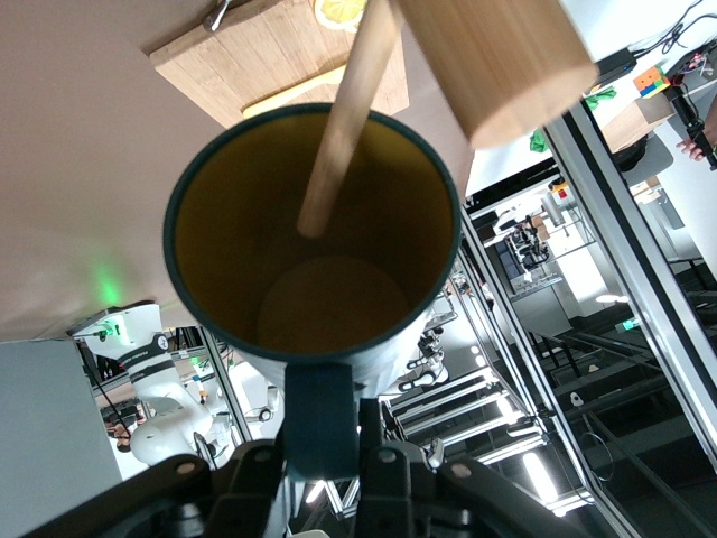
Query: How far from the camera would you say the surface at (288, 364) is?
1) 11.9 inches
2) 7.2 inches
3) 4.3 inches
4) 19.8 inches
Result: 3) 4.3 inches
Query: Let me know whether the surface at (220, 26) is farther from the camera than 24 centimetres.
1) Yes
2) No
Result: 1) Yes
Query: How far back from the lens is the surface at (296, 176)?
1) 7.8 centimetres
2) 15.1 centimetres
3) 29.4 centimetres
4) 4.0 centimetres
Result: 2) 15.1 centimetres
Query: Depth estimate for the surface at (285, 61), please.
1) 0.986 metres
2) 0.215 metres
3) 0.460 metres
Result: 3) 0.460 metres
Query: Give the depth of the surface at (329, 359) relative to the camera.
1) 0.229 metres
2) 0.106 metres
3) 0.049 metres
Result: 2) 0.106 metres
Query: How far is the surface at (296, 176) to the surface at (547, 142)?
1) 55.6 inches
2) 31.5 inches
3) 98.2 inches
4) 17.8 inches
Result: 4) 17.8 inches
